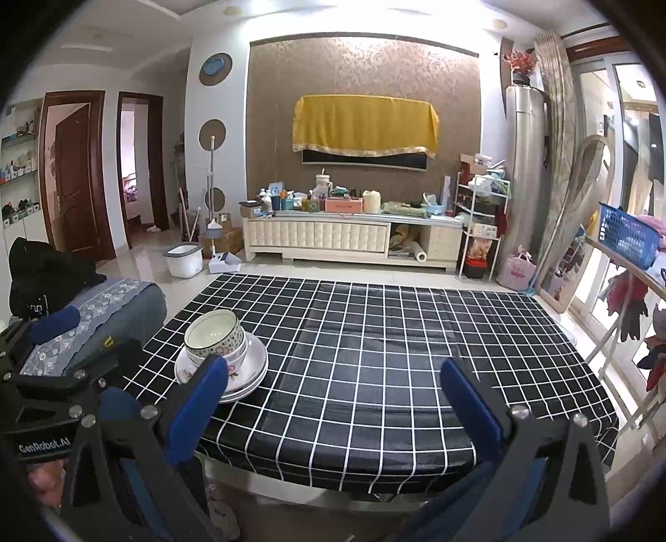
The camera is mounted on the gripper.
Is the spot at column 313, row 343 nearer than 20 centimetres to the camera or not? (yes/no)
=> No
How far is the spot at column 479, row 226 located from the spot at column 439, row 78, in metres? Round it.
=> 1.35 metres
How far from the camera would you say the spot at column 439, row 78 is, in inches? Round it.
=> 59 inches
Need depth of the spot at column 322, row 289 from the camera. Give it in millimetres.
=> 764 millimetres
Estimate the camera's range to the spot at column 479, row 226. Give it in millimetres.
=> 1673 millimetres
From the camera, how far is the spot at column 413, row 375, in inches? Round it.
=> 18 inches
